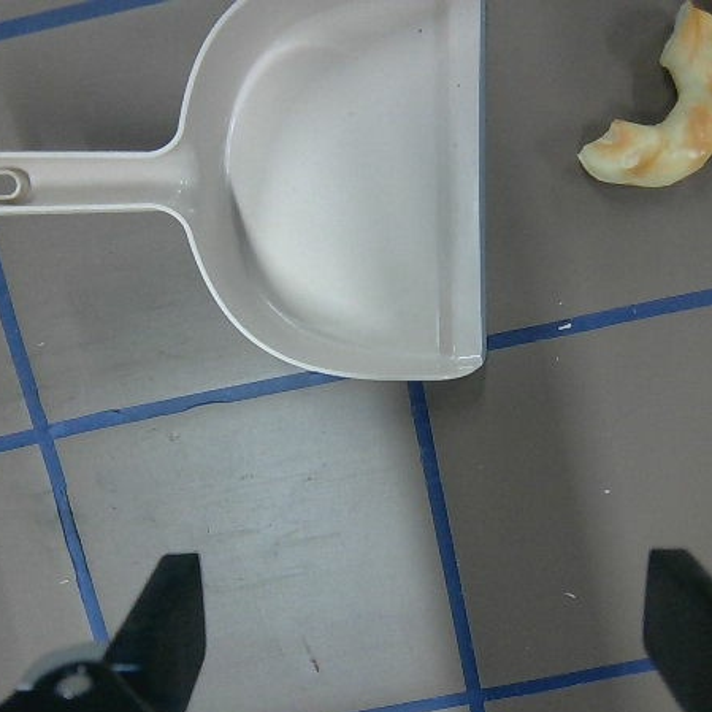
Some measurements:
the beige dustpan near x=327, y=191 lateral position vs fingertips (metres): left: 0.045
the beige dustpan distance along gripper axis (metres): 0.308
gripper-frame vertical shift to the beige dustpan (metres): up: 0.089
